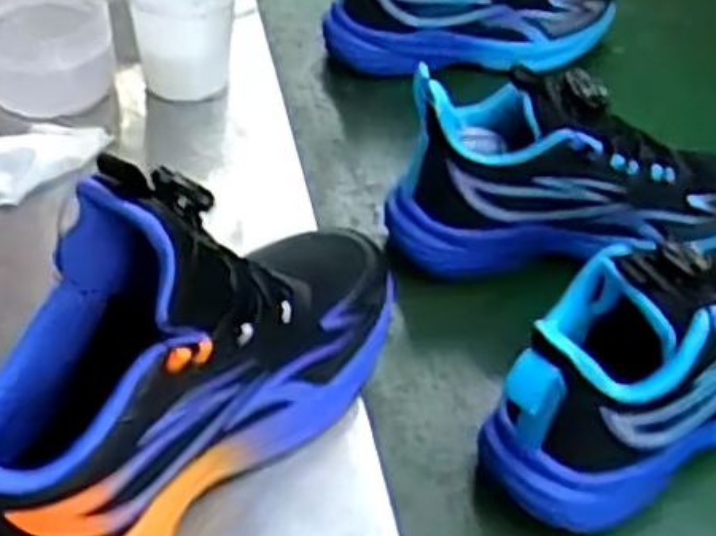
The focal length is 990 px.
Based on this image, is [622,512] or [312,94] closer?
[622,512]

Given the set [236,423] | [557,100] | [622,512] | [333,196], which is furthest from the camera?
[333,196]

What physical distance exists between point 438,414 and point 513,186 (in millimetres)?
132

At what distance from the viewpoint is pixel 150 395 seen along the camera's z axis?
375mm

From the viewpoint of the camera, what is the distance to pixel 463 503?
1.621ft

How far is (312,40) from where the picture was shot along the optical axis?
0.78 m

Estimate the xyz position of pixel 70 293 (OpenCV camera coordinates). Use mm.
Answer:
(-119, 11, 402)

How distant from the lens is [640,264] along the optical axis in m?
0.46

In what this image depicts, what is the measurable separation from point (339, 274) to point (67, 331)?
5.52 inches

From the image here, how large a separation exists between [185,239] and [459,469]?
21.1 cm

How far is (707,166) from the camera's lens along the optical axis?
595 mm

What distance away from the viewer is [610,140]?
559mm

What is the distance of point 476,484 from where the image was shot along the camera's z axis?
50.2 centimetres

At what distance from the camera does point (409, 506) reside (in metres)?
0.49

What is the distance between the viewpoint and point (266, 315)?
428 mm

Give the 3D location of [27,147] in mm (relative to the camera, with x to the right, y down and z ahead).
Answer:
(-207, -75, 602)

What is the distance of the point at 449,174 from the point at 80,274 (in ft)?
0.76

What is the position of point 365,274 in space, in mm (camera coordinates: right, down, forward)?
(3, 3, 492)

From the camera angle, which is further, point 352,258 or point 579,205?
point 579,205

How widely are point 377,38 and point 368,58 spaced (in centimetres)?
1.7

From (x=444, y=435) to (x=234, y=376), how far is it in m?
0.15

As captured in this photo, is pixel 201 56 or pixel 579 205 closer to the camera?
pixel 579 205

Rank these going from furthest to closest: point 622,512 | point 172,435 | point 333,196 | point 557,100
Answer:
point 333,196, point 557,100, point 622,512, point 172,435
